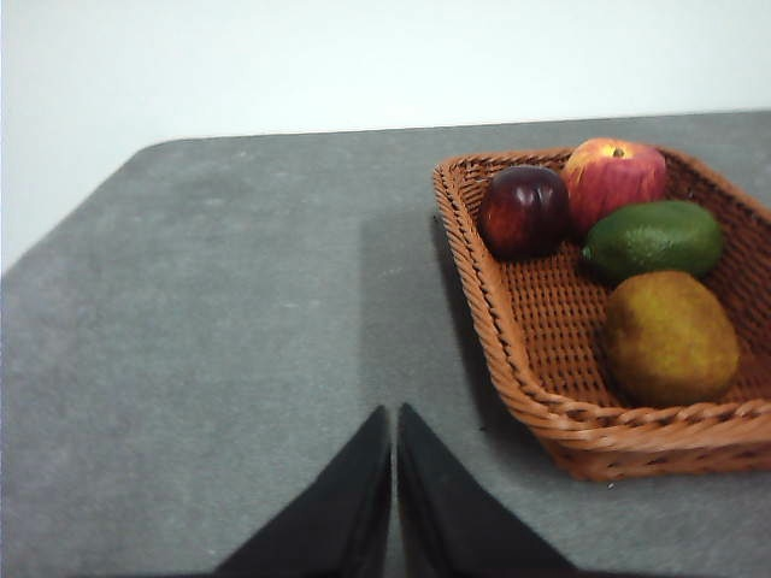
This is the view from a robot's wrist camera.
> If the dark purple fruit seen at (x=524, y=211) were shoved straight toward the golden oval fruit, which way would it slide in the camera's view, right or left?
right
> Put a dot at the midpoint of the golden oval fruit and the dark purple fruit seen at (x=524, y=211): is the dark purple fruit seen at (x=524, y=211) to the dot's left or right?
left
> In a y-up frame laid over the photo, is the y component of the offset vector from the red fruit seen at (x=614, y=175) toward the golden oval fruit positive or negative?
negative
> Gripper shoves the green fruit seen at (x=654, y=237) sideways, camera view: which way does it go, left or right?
right
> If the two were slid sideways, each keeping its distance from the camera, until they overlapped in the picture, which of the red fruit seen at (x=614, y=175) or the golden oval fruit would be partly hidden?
the red fruit
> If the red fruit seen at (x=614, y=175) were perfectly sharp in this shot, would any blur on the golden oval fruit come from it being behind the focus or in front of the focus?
in front of the focus
